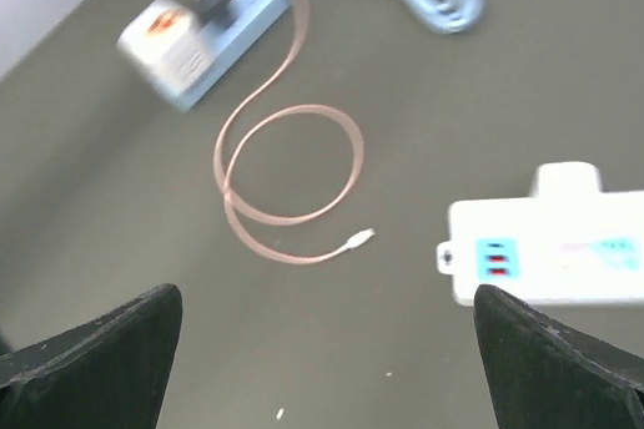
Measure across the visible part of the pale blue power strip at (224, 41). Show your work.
Actual size ≈ 4.7 cm
Edge pixels: (207, 24), (240, 57)
Size in pixels = √((240 − 207)² + (57 − 24)²) = 47 px
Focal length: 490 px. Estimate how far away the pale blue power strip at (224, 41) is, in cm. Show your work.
Depth = focal length × actual size ÷ size in pixels = 490 × 4.7 ÷ 47 = 49.0 cm
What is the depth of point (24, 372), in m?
0.081
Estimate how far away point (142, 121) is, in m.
0.524
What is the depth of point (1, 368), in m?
0.083
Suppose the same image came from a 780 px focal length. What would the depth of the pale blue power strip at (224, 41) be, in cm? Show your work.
Depth = focal length × actual size ÷ size in pixels = 780 × 4.7 ÷ 47 = 78.0 cm
